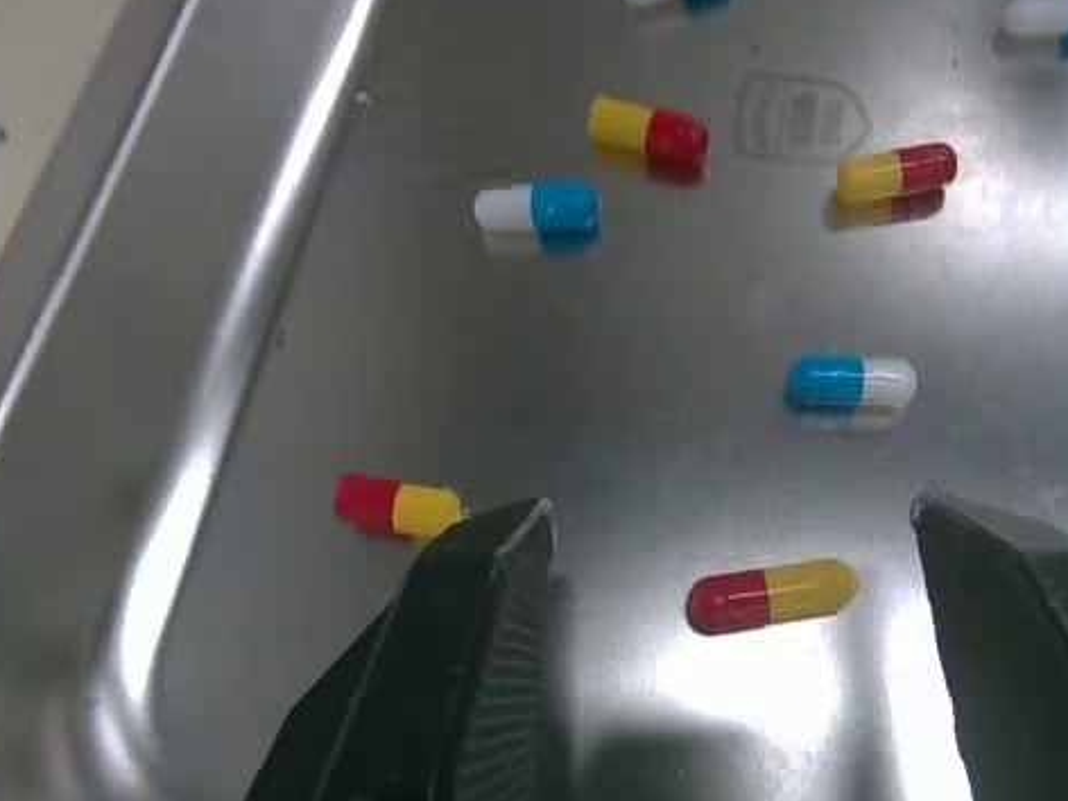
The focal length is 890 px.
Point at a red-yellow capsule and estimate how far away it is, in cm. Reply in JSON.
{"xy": [774, 593], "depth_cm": 12.0}
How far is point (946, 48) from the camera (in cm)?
16.1
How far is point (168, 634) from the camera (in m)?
0.124
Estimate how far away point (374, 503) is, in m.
0.126
